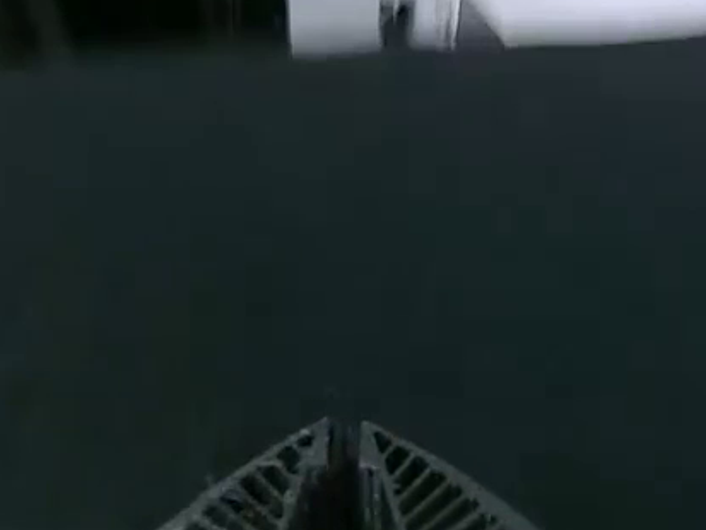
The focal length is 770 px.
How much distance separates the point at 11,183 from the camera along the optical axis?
346 millimetres

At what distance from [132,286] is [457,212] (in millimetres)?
134

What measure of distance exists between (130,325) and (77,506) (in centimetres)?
7.2

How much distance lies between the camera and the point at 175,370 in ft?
0.890

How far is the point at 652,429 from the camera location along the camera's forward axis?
0.820 ft

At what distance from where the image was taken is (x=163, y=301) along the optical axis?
294 mm

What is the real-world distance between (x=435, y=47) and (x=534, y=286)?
0.179 metres

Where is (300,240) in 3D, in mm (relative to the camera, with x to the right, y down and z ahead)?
(-21, -10, 317)

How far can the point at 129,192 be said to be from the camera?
1.119 feet

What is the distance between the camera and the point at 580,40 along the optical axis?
1.394 feet

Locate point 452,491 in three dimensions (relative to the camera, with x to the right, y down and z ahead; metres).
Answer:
(0.014, 0.031, 0.106)

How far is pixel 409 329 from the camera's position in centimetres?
28.3

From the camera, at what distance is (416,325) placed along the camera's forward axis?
0.933ft

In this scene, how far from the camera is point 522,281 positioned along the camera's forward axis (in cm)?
29.9

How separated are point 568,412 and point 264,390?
10.3 cm

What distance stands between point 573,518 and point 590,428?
3.4 cm

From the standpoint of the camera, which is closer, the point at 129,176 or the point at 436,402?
the point at 436,402

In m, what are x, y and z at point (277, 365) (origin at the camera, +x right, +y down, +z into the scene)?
(-0.026, 0.035, 0.272)

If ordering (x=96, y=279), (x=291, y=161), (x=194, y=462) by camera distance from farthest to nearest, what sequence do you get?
(x=291, y=161) > (x=96, y=279) > (x=194, y=462)

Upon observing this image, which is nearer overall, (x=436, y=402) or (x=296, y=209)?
(x=436, y=402)

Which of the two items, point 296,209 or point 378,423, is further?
point 296,209

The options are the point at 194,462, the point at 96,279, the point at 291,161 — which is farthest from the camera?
the point at 291,161

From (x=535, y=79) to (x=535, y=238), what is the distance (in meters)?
0.119
